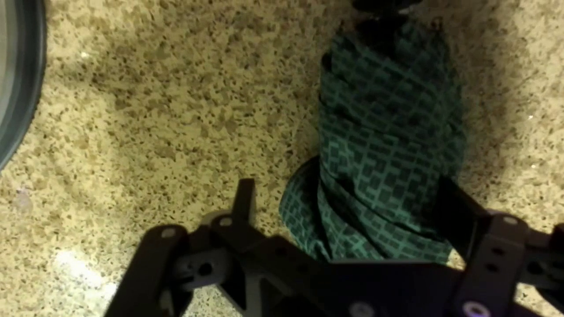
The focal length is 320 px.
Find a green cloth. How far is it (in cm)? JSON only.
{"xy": [357, 201], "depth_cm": 15.7}
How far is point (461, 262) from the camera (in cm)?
20.0
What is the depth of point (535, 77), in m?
0.178
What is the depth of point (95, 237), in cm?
20.8
